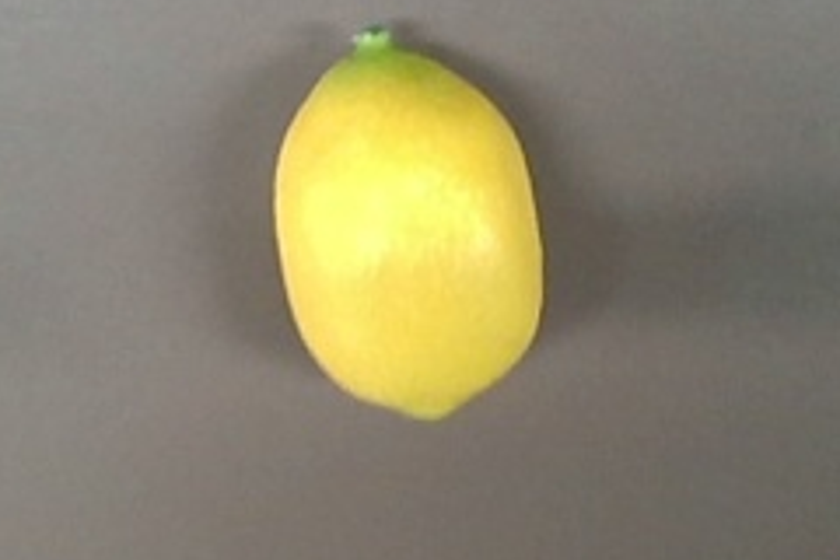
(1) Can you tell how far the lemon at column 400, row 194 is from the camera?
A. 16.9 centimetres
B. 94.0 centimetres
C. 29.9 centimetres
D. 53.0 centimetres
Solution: C.
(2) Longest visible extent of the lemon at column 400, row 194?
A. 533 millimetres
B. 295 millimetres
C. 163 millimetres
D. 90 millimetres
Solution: D.
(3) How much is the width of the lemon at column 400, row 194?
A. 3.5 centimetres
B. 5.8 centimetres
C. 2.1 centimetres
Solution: B.
